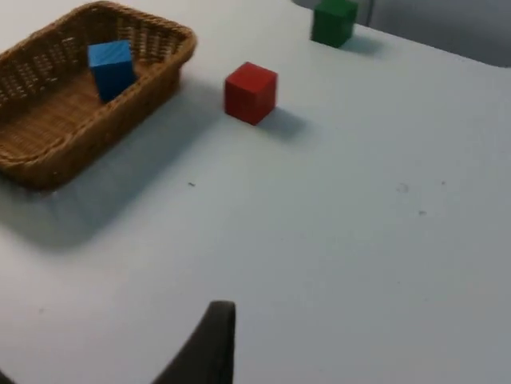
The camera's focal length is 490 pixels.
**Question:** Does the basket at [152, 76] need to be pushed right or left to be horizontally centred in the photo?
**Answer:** Right

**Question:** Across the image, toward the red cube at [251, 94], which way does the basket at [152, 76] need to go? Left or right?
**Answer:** Right

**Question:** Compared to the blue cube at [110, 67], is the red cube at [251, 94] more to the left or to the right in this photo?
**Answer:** Right

